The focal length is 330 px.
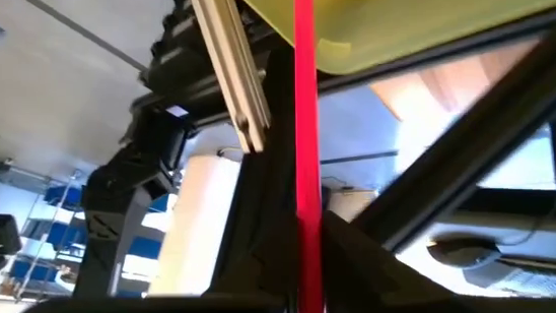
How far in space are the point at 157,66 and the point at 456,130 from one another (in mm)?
344

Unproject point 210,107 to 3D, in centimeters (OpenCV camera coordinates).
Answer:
(-8.2, -6.0, 40.6)

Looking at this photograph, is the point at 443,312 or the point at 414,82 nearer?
the point at 443,312

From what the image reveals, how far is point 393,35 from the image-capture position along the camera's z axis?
185mm

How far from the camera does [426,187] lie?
0.139 metres

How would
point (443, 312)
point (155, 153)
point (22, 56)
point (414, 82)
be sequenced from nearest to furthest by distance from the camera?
point (443, 312), point (414, 82), point (155, 153), point (22, 56)

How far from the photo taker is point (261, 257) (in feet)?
0.229

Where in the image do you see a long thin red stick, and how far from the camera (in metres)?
(303, 135), 0.102 metres

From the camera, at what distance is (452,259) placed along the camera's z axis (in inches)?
20.75

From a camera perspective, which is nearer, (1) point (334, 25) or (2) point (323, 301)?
(2) point (323, 301)

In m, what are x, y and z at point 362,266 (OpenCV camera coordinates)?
(0.018, 0.023, 0.068)

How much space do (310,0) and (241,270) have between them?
99 millimetres

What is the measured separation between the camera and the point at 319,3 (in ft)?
0.683

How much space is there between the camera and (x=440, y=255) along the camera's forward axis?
54.0cm

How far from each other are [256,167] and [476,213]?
352 millimetres

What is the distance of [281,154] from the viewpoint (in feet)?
0.712

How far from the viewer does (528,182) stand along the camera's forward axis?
42.7cm

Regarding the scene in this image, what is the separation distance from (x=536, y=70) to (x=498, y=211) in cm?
35.8
